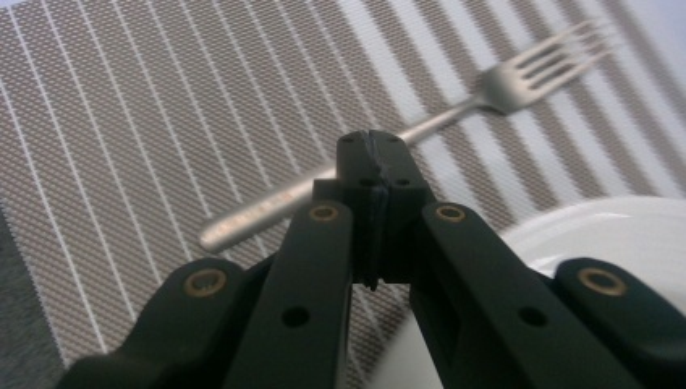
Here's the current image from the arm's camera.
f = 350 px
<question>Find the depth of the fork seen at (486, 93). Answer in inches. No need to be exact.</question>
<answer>The fork seen at (486, 93) sits about 6 inches away.</answer>
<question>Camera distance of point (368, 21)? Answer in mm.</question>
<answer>157 millimetres or so.</answer>
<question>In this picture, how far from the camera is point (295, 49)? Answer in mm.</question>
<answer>It's 150 millimetres away.</answer>
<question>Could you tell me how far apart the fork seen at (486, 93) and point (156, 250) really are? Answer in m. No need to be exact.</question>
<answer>They're about 0.15 metres apart.</answer>
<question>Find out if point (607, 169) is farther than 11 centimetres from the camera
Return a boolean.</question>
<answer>true</answer>
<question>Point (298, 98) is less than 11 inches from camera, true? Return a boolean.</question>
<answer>true</answer>
